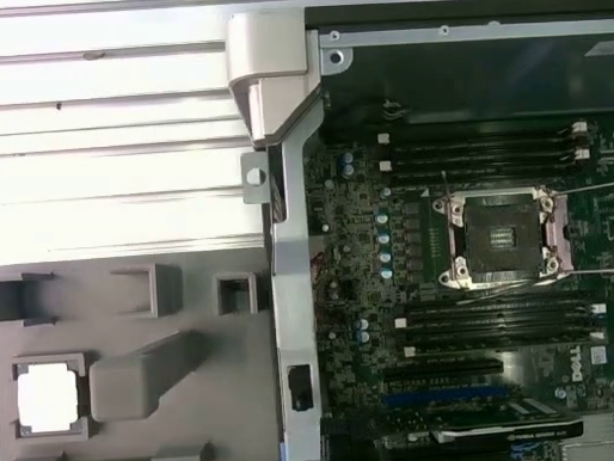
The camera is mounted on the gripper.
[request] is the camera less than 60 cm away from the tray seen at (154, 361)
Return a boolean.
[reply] true
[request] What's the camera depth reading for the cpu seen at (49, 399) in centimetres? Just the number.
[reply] 34.4
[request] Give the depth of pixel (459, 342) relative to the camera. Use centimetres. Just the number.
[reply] 35.0
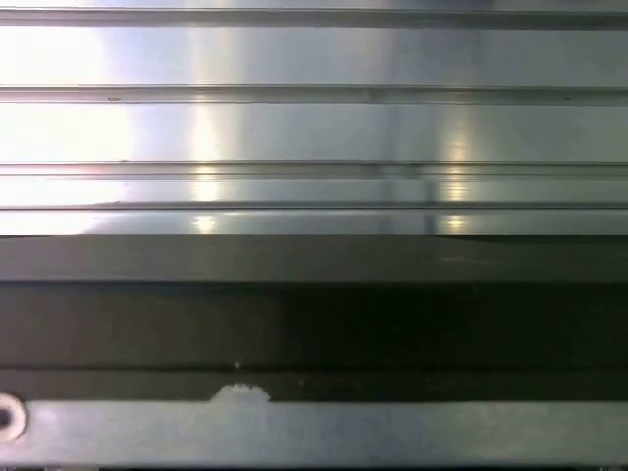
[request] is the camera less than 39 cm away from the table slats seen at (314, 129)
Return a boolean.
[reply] true
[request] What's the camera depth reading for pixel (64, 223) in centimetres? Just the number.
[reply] 21.7
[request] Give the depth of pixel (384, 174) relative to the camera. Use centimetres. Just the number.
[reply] 22.1
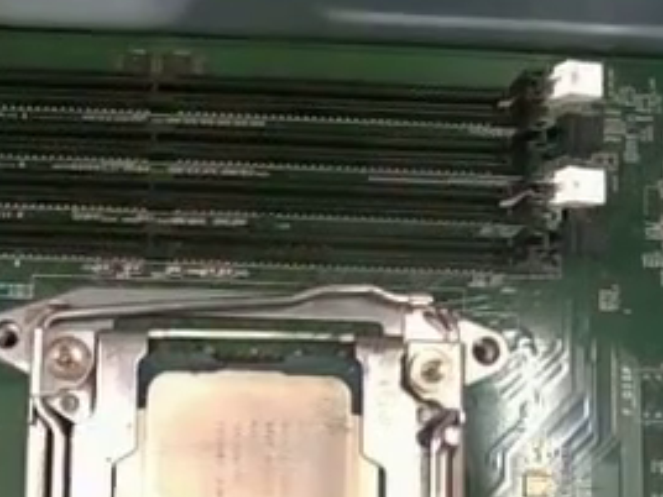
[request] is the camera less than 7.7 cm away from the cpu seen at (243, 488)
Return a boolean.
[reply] false
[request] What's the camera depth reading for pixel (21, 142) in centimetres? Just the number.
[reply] 19.4
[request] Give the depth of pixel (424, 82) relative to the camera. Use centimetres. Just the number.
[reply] 21.3
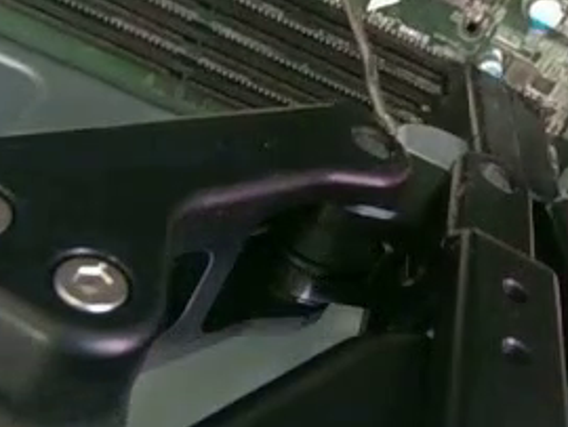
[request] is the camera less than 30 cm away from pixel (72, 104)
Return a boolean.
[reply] true
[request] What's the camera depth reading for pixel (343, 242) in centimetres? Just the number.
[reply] 10.8
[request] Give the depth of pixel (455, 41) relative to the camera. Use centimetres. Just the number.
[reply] 21.0
